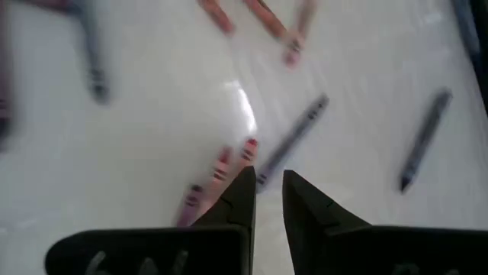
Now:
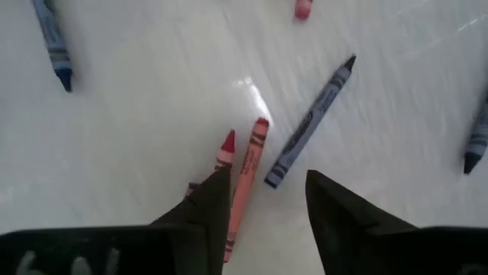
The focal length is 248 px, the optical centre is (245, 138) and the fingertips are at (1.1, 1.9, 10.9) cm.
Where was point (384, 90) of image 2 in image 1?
[348, 125]
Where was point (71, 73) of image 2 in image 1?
[102, 88]
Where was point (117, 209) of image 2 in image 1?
[131, 204]
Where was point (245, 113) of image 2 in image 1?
[239, 134]
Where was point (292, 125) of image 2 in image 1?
[275, 146]
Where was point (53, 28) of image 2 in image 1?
[93, 53]
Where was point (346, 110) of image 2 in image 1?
[318, 137]
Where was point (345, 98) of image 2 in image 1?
[317, 128]
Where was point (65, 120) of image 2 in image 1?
[95, 125]
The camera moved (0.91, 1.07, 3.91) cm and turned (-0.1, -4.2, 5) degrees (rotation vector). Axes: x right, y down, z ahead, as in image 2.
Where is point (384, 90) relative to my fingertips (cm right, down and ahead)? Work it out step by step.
In image 1: (348, 125)
Lens distortion: small
Without the rotation = (348, 125) rotated by (0.1, 4.2, -5) degrees = (368, 114)
Parallax in y = 114 - 90 = 24 px
Pixels from centre = 114 - 138 = -24 px
Depth = (focal length * move down - pixels from centre * move ahead) / parallax = (248 * 1.07 - (-24) * 3.91) / 24 = (265.36 - (-93.84)) / 24 = 359.2 / 24 = 15.0 cm
Right of the camera = (x - centre x) * depth / focal length = (384 - 245) * 15.0 / 248 = 8.4 cm
Down from the camera = (y - centre y) * depth / focal length = (90 - 138) * 15.0 / 248 = -2.9 cm
From the fingertips = (right, down, depth) - fingertips = (8.4, -2.9, 15.0) - (1.1, 1.9, 10.9) = (7.3, -4.8, 4.1) cm
Would the fingertips close on that exact spot? no
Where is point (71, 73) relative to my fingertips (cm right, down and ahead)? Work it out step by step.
In image 1: (102, 88)
Lens distortion: small
Without the rotation = (102, 88) rotated by (0.1, 4.2, -5) degrees = (122, 101)
Parallax in x = 122 - 71 = 51 px
Pixels from centre = 122 - 245 = -123 px
Depth = (focal length * move right - pixels from centre * move ahead) / parallax = (248 * 0.91 - (-123) * 3.91) / 51 = (225.68 - (-480.93)) / 51 = 706.61 / 51 = 13.9 cm
Right of the camera ~ -9.9 cm
Down from the camera ~ -3.7 cm
From the fingertips = (right, down, depth) - fingertips = (-9.9, -3.7, 13.9) - (1.1, 1.9, 10.9) = (-11.0, -5.6, 3.0) cm
Would the fingertips close on that exact spot? no
